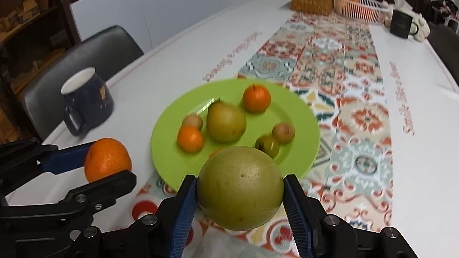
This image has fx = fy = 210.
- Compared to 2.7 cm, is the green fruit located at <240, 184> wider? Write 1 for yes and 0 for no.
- 1
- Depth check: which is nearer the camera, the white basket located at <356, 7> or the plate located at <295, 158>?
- the plate
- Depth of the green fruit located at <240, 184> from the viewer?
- 9.8 cm
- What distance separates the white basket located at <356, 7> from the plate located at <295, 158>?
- 73.9 cm
